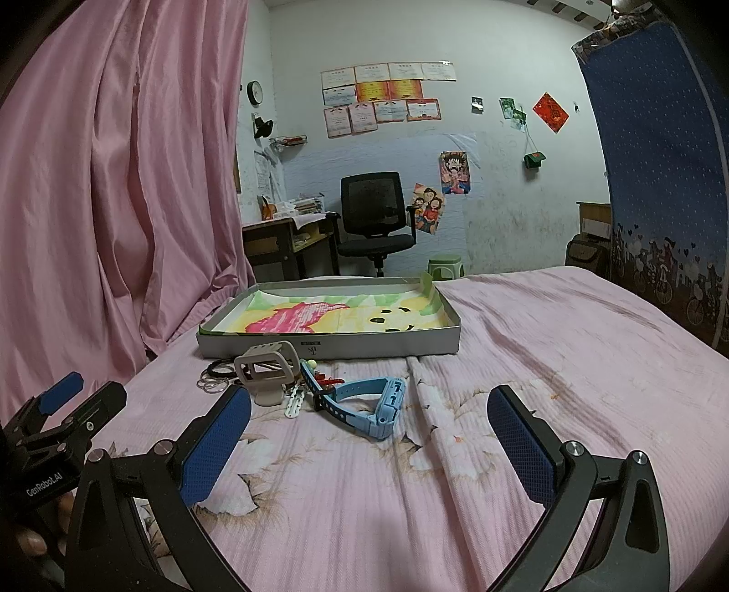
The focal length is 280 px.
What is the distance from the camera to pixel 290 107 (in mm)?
1841

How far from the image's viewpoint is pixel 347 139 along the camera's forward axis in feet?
6.34

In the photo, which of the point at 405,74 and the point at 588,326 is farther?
the point at 405,74

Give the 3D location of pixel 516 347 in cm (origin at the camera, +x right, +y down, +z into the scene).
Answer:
(18.5, 4.9, 30.8)

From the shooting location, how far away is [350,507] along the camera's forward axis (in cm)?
13.9

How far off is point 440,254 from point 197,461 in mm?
2247

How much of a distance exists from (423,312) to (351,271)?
1892mm

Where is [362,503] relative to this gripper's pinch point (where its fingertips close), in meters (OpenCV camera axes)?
(-0.004, 0.085, 0.012)

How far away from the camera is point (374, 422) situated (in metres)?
0.20

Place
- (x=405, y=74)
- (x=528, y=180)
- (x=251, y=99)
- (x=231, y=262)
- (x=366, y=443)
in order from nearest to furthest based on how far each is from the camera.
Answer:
1. (x=366, y=443)
2. (x=231, y=262)
3. (x=251, y=99)
4. (x=405, y=74)
5. (x=528, y=180)

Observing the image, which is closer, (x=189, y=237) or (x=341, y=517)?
(x=341, y=517)

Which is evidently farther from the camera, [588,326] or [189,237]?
[189,237]

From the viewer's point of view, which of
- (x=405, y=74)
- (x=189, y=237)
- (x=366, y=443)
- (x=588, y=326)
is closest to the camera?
(x=366, y=443)

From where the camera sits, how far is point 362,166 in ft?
6.57

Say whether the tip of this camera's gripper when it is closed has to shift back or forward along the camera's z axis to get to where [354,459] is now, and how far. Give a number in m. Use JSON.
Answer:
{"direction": "forward", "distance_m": 0.052}

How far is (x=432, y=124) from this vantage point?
1846 millimetres

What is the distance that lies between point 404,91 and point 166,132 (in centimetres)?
189.2

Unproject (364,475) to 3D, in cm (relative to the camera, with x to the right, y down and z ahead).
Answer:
(-0.2, 11.5, 16.7)

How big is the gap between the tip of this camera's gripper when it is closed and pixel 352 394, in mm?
126

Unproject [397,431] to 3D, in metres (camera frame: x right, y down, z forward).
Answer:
(0.025, 0.103, 0.215)

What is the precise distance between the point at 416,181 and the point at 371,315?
74.94 inches

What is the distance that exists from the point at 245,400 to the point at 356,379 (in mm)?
192

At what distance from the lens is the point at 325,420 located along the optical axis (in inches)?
8.70

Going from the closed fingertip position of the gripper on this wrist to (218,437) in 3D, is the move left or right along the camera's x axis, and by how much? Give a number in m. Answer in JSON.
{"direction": "left", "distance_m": 0.051}

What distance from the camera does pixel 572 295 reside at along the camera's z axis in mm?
436

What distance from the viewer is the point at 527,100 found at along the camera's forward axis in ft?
5.43

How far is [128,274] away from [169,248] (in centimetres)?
28.2
